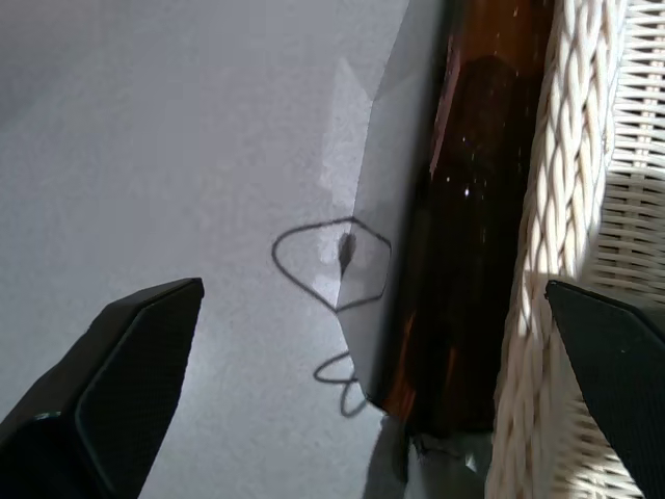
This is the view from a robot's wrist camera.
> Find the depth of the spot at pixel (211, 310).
About 52.4 centimeters
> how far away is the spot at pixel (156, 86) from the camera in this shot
About 52.8 centimeters
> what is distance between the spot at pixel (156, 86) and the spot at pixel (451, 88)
About 48.2 centimeters
